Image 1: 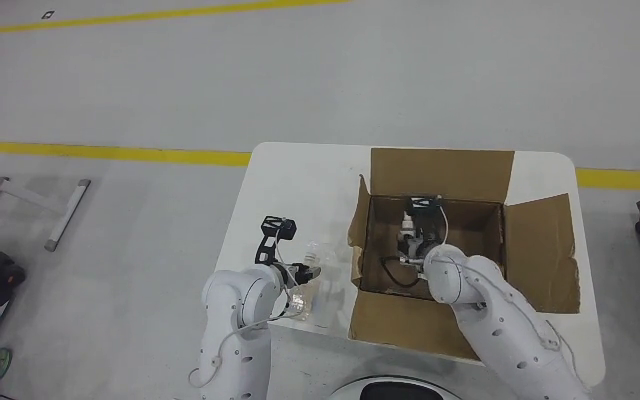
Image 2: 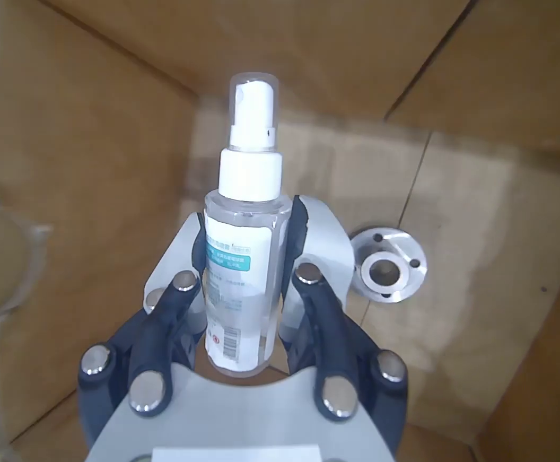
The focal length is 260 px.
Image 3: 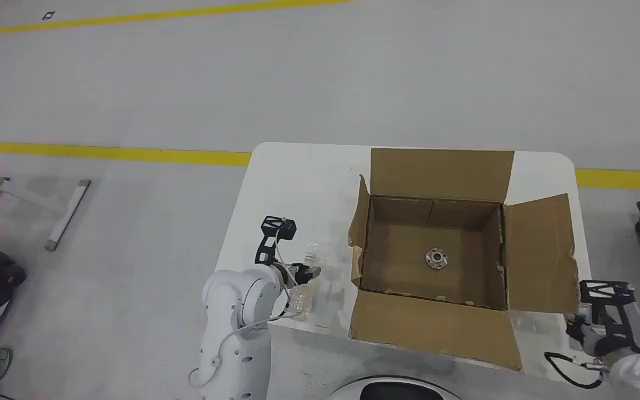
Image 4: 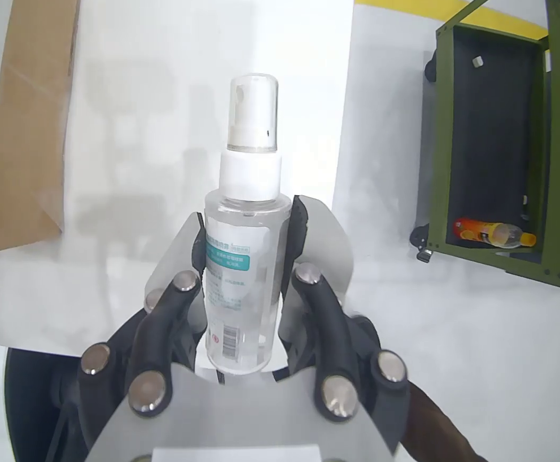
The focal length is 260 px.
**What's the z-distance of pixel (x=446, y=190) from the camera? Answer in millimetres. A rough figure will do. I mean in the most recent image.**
763 millimetres

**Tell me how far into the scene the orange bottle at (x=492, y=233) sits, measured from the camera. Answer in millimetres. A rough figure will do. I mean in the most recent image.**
710 millimetres

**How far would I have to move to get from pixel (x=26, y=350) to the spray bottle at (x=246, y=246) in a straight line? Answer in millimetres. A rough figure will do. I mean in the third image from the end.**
143 millimetres

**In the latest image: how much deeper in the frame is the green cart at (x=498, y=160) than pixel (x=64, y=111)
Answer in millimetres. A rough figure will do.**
618 millimetres

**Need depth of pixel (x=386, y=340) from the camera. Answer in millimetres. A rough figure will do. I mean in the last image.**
948 millimetres

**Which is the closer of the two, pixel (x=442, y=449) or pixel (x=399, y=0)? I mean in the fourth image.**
Pixel (x=442, y=449)

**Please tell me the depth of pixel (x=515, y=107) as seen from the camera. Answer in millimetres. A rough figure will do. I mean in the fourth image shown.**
794 millimetres

